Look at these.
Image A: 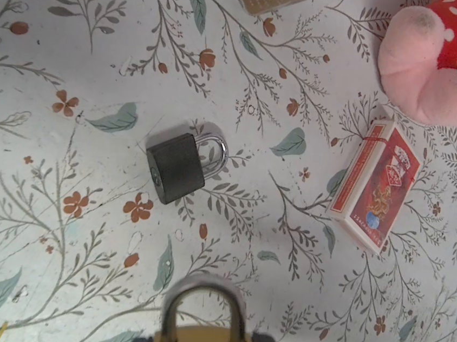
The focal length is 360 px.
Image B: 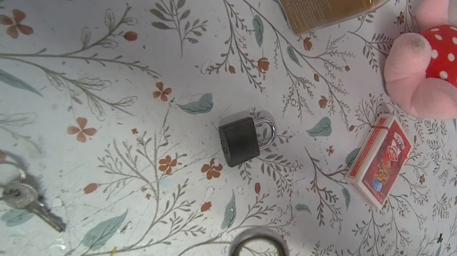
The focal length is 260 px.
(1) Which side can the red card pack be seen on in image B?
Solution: right
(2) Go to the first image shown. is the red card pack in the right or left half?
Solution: right
